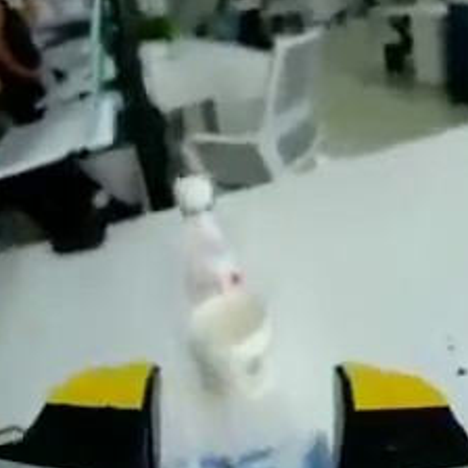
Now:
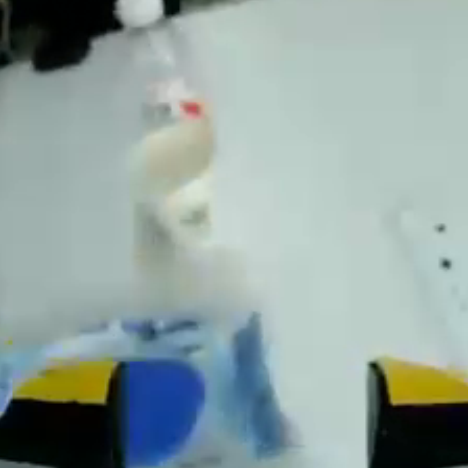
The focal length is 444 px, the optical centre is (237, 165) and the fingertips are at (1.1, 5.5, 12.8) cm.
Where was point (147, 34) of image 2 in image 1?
[195, 214]
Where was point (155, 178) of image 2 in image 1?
[220, 333]
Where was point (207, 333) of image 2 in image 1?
[280, 457]
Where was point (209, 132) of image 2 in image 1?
[256, 297]
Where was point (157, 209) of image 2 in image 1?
[221, 360]
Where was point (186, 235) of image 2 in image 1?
[246, 383]
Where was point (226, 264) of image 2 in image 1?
[282, 405]
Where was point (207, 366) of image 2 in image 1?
out of view
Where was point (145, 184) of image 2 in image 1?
[209, 339]
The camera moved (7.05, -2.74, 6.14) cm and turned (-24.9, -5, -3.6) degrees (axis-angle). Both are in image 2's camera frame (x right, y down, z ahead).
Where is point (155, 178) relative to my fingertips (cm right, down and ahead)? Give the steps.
In image 1: (220, 333)
Lens distortion: small
With the camera's turn undone = (220, 333) rotated by (24.9, 5, 3.6) degrees = (255, 132)
Disparity in x = 255 - 155 = 100 px
Pixels from centre = 255 - 237 = 18 px
Depth = (focal length * move right - pixels from centre * move ahead) / disparity = (444 * 7.05 - 18 * 6.14) / 100 = (3130.2 - 110.52) / 100 = 3019.68 / 100 = 30.2 cm
Right of the camera = (x - centre x) * depth / focal length = (155 - 237) * 30.2 / 444 = -5.6 cm
Down from the camera = (y - centre y) * depth / focal length = (178 - 165) * 30.2 / 444 = 0.9 cm
From the fingertips = (right, down, depth) - fingertips = (-5.6, 0.9, 30.2) - (1.1, 5.5, 12.8) = (-6.7, -4.6, 17.4) cm
Between the fingers? no
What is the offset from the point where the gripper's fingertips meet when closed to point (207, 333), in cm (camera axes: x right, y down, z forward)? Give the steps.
In image 1: (280, 457)
Lens distortion: too large to triangulate
Depth by eye ≈ 28.4 cm
Right of the camera ≈ -2.0 cm
Down from the camera ≈ 11.3 cm
From the fingertips = (right, down, depth) - fingertips = (-2.0, 11.3, 28.4) - (1.1, 5.5, 12.8) = (-3.1, 5.8, 15.6) cm
Between the fingers? no
